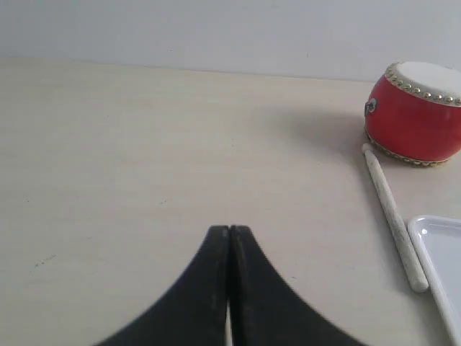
how far r the fingers from the tray located at (440, 241)
13.0 inches
